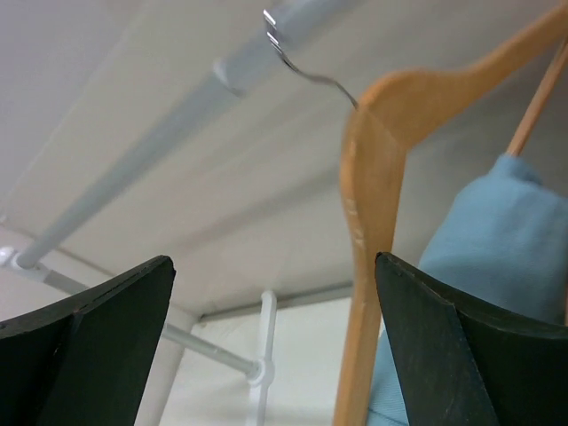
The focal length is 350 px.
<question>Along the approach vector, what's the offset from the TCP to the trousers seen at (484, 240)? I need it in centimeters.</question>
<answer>5.7</answer>
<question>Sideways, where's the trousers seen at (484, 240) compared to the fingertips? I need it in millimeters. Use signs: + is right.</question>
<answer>139</answer>
